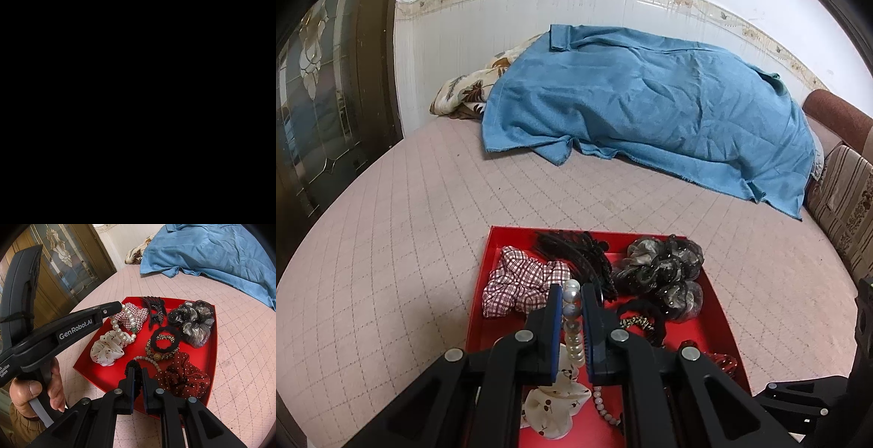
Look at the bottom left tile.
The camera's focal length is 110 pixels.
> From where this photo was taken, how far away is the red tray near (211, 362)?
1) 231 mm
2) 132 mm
2
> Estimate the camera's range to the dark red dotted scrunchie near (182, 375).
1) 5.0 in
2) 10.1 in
1
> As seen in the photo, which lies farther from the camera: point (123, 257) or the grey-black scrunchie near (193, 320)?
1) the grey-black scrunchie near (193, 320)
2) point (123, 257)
2
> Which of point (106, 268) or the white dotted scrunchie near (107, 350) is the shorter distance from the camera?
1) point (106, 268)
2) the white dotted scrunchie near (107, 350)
2
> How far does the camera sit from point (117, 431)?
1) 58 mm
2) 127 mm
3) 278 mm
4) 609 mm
2
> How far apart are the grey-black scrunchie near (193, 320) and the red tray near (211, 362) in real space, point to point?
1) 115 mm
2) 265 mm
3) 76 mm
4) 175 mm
3
